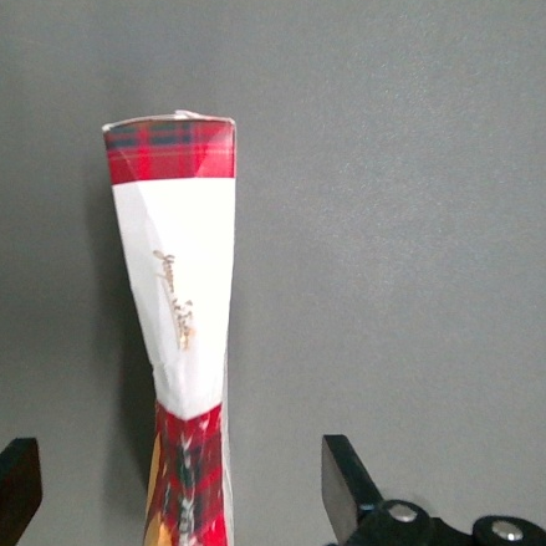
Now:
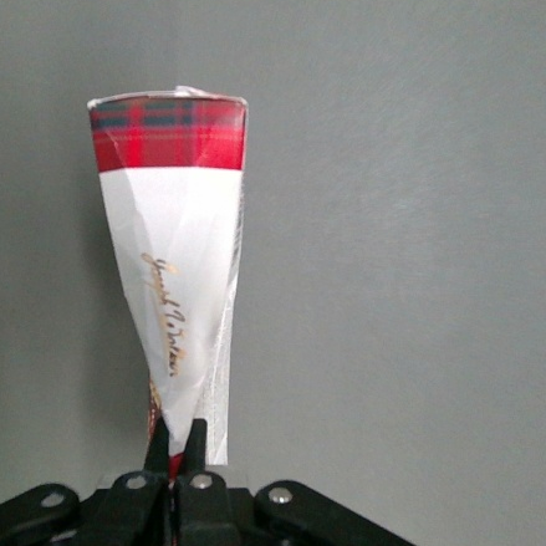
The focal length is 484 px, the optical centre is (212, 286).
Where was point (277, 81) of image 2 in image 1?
[355, 64]
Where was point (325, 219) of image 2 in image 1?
[405, 242]
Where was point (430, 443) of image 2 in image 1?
hidden
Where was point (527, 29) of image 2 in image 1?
out of view
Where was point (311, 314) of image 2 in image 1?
[380, 360]
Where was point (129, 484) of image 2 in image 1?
on the gripper
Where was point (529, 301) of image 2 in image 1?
out of view
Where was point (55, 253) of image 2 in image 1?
[55, 271]
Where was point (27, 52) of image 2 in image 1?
[33, 11]
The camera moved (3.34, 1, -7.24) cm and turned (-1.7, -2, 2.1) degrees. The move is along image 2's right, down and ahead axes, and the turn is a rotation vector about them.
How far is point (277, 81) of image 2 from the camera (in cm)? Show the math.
Same point in image 1: (355, 64)
Lens distortion: small
Corrected for the turn = (355, 64) rotated by (1.7, 2, -2.1) degrees = (367, 38)
Disparity in x = 367 − 277 = 90 px
Pixels from centre = 367 − 212 = 155 px
Depth = (focal length × move right − pixels from centre × move ahead) ÷ disparity = (484 × 3.34 − 155 × (-7.24)) ÷ 90 = (1616.56 − (-1122.2)) ÷ 90 = 2738.76 ÷ 90 = 30.4 cm
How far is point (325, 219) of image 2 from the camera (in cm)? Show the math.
Same point in image 1: (405, 242)
Lens distortion: small
Corrected for the turn = (405, 242) rotated by (1.7, 2, -2.1) degrees = (424, 219)
Disparity in x = 424 − 325 = 99 px
Pixels from centre = 424 − 212 = 212 px
Depth = (focal length × move right − pixels from centre × move ahead) ÷ disparity = (484 × 3.34 − 212 × (-7.24)) ÷ 99 = (1616.56 − (-1534.88)) ÷ 99 = 3151.44 ÷ 99 = 31.8 cm
